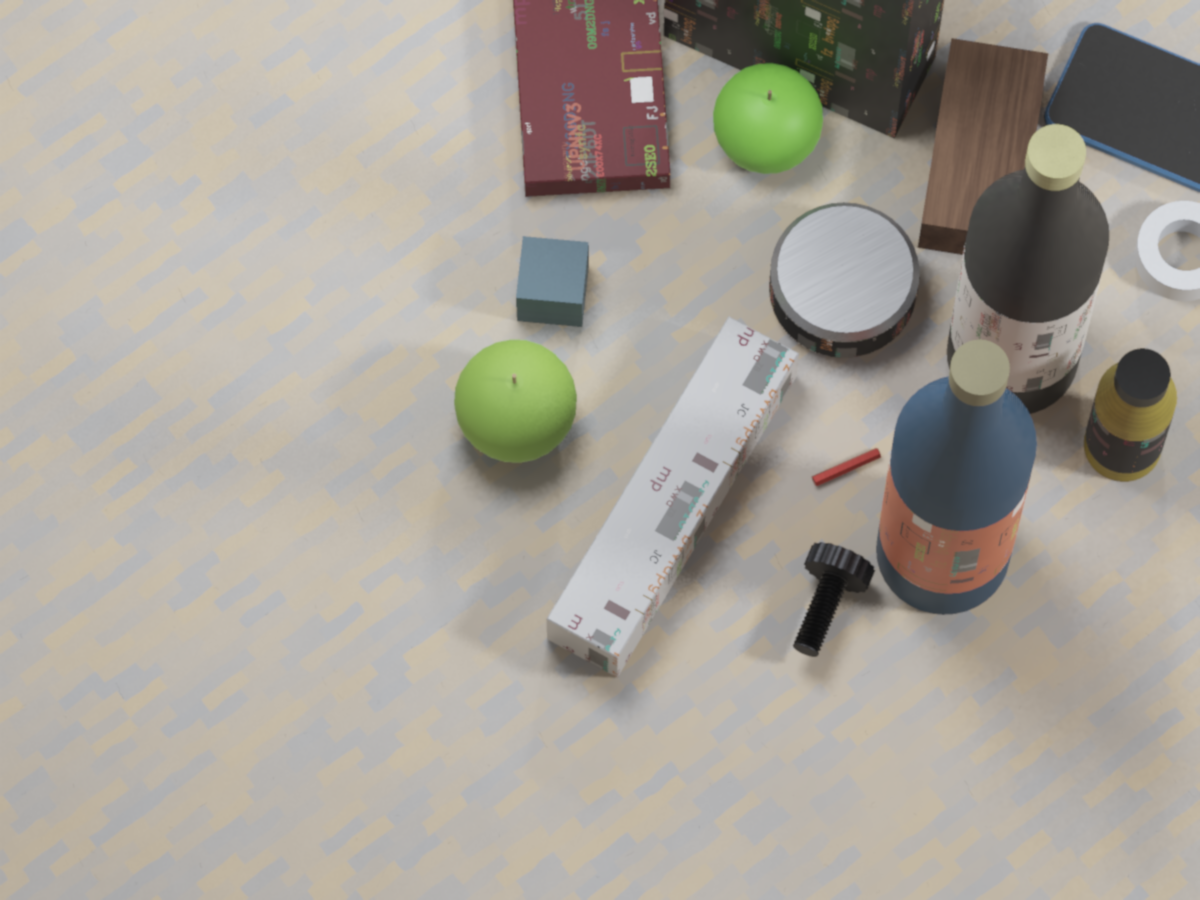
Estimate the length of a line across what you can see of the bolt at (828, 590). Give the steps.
Physical size ≈ 6.3 cm
Opposite edges: (803, 653), (846, 549)
Apparent size = √((846 − 803)² + (653 − 549)²) = 113 px
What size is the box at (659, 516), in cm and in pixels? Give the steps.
Physical size ≈ 21.1 cm
Opposite edges: (577, 655), (766, 337)
Apparent size = √((766 − 577)² + (655 − 337)²) = 370 px
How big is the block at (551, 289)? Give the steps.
Physical size ≈ 4.9 cm
Opposite edges: (548, 323), (556, 239)
Apparent size = √((556 − 548)² + (323 − 239)²) = 84 px
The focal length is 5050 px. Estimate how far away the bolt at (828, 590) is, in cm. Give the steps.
Depth = focal length × physical size / apparent size = 5050 × 6.3 / 113 = 281.5 cm
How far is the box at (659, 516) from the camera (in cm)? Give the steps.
Depth = focal length × physical size / apparent size = 5050 × 21.1 / 370 = 288.0 cm
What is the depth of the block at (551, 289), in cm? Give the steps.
Depth = focal length × physical size / apparent size = 5050 × 4.9 / 84 = 294.6 cm
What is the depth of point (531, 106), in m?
2.916
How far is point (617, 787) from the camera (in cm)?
280.6
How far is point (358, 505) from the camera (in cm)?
286.0
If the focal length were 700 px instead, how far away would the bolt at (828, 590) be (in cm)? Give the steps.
Depth = focal length × physical size / apparent size = 700 × 6.3 / 113 = 39.0 cm
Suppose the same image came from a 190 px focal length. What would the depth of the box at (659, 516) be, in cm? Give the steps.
Depth = focal length × physical size / apparent size = 190 × 21.1 / 370 = 10.8 cm
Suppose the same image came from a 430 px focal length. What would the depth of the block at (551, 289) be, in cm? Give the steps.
Depth = focal length × physical size / apparent size = 430 × 4.9 / 84 = 25.1 cm
